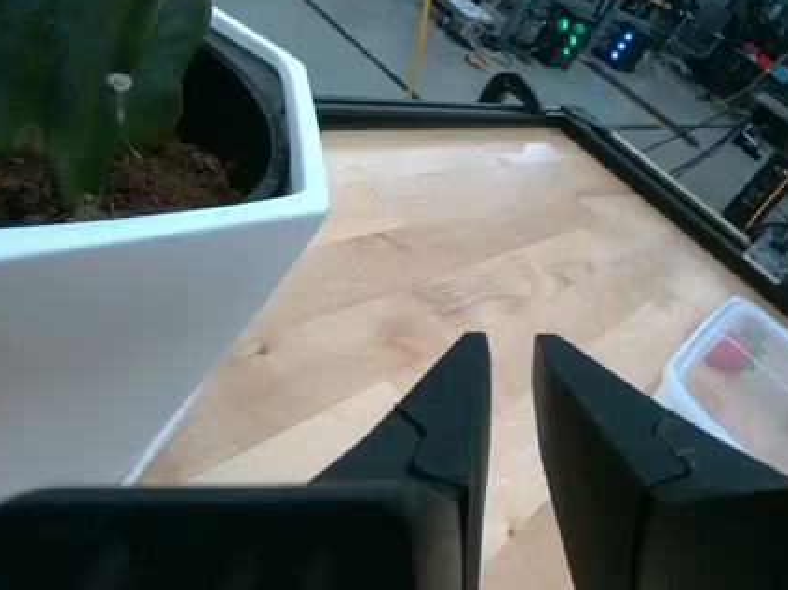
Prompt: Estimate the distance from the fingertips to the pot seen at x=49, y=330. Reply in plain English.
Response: From the end effector fingertips to the pot it is 8.4 cm.

